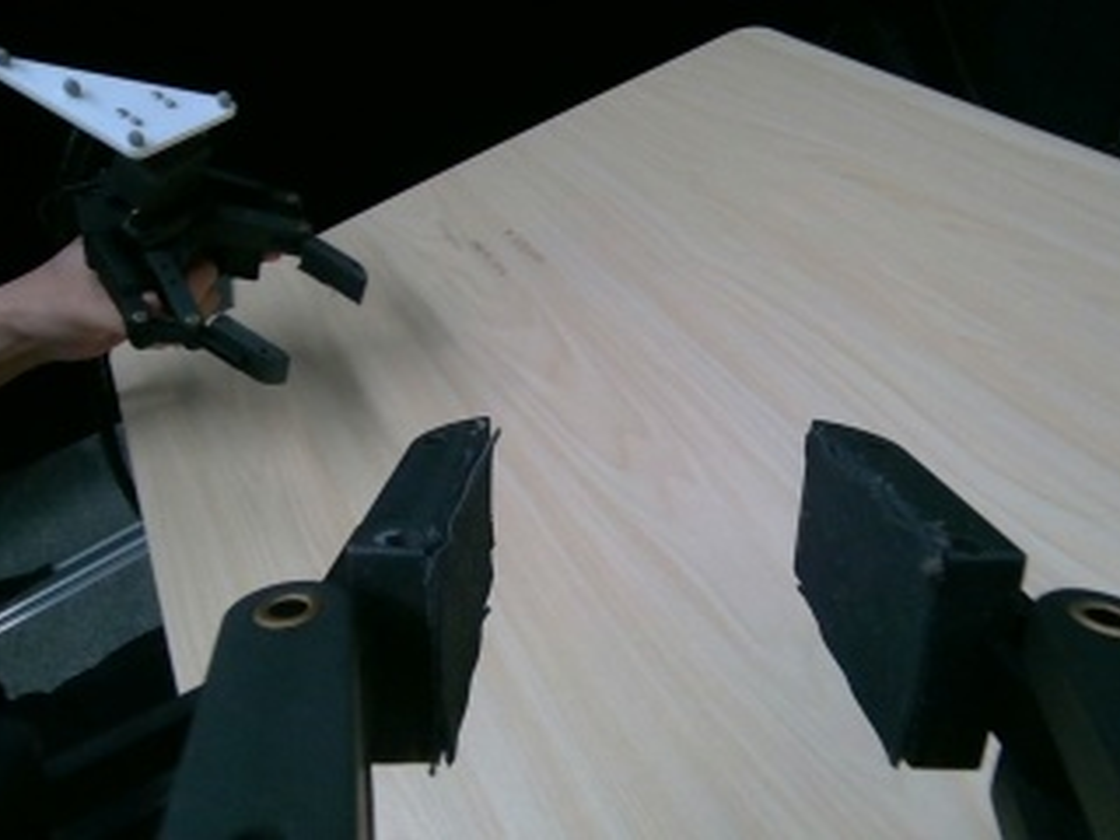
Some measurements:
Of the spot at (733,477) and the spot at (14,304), the spot at (733,477) is lower.
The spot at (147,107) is 18.2 cm above the tabletop.
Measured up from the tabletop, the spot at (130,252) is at 12.9 cm.
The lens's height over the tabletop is 30.4 cm.
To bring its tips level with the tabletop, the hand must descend 21.5 cm.
